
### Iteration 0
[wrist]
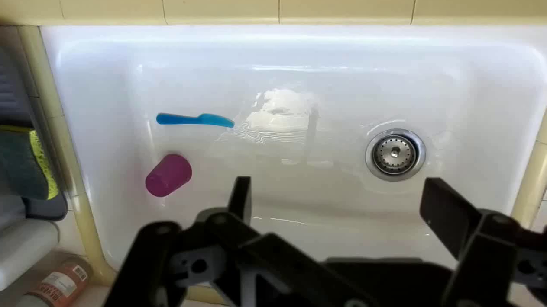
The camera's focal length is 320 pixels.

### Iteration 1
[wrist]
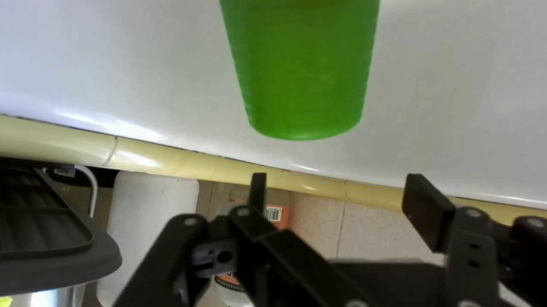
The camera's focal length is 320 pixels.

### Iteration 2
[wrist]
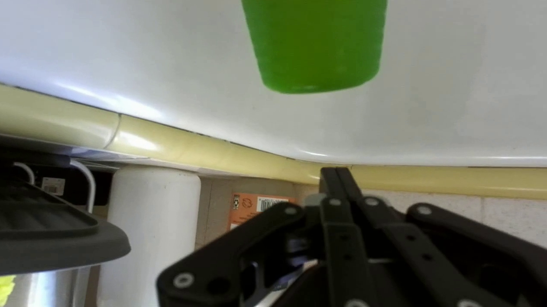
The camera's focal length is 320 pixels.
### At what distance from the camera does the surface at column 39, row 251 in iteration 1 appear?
approx. 6.1 inches

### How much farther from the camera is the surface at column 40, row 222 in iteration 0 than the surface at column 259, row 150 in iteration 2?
13.5 inches

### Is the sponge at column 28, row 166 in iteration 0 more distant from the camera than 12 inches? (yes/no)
yes

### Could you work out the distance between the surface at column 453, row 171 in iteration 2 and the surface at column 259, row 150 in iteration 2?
approx. 6.1 inches

